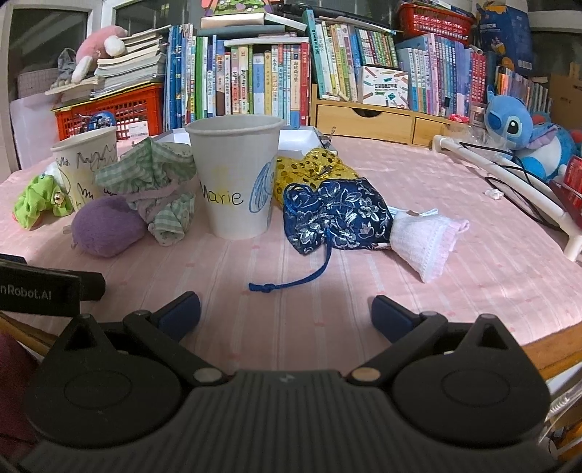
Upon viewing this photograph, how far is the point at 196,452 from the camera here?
0.033 metres

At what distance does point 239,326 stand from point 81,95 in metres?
0.779

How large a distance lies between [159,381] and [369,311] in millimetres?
128

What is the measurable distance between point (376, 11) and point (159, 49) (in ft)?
2.296

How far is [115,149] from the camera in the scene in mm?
220

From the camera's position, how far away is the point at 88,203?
0.188 m

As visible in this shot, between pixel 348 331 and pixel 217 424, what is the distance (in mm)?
110

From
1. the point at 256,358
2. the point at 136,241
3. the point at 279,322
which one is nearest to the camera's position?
the point at 256,358

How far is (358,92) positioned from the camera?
59.3cm

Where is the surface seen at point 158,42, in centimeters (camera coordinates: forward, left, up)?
(47.3, 31.0, 45.3)

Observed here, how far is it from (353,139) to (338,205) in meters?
0.433

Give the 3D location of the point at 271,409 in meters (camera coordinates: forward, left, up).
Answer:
(0.045, 0.003, -0.035)

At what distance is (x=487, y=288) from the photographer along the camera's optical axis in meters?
0.163

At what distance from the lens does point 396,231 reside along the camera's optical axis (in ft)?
0.600

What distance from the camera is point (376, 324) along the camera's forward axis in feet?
0.438

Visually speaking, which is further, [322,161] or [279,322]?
[322,161]

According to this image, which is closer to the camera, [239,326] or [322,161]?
[239,326]

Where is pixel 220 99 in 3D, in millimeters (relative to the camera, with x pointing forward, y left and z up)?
(597, 166, 327)

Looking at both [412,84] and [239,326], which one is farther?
[412,84]

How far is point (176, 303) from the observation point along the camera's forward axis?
0.362 feet

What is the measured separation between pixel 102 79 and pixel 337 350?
755 mm

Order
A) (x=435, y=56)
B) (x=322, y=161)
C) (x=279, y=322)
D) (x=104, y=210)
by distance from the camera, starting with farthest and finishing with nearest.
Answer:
1. (x=435, y=56)
2. (x=322, y=161)
3. (x=104, y=210)
4. (x=279, y=322)

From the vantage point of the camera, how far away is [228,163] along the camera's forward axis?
6.95 inches
